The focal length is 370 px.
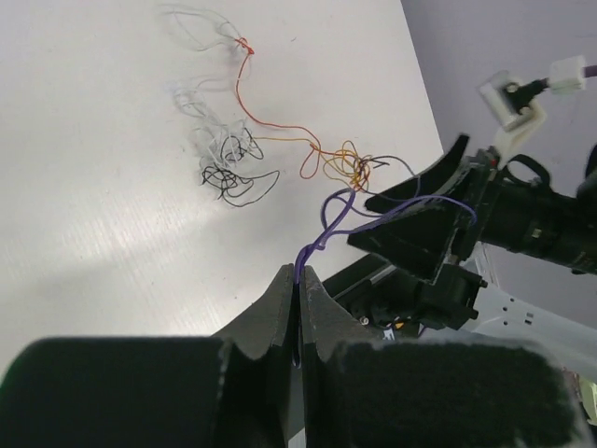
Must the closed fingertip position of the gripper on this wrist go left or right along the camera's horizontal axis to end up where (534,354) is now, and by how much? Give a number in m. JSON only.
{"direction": "right", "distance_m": 0.023}

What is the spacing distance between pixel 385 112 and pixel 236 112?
286 millimetres

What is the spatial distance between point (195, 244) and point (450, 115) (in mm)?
593

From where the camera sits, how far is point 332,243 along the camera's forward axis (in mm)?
552

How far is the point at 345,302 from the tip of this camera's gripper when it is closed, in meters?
0.421

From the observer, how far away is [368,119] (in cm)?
61.0

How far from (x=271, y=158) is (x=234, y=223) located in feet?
0.348

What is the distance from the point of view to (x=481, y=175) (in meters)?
0.254

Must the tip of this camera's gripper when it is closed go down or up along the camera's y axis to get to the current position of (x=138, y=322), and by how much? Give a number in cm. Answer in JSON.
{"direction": "down", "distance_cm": 8.3}

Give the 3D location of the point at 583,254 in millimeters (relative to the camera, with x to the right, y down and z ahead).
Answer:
(217, 19, 278)

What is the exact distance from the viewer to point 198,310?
431 mm

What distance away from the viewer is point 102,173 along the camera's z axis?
0.381m

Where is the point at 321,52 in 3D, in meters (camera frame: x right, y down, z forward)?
(0.031, -0.272, 0.560)

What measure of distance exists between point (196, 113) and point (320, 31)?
0.845ft

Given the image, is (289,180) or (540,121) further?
(289,180)

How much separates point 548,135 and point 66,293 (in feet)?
2.472

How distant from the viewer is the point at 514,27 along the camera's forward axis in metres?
0.612

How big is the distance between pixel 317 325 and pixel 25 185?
0.377m

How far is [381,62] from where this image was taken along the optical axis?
2.090 ft

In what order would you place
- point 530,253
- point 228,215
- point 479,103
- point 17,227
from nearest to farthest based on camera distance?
point 530,253 → point 17,227 → point 228,215 → point 479,103

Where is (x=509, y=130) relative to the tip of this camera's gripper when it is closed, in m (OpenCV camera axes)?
(0.157, -0.092, 0.122)

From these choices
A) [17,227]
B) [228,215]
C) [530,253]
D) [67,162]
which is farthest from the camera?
[228,215]

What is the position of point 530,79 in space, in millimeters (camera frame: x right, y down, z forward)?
(393, -258, 622)

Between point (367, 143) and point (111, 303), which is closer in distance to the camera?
point (111, 303)

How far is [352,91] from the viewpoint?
59.2 cm

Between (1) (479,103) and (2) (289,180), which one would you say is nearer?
(2) (289,180)

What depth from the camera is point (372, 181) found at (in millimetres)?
607
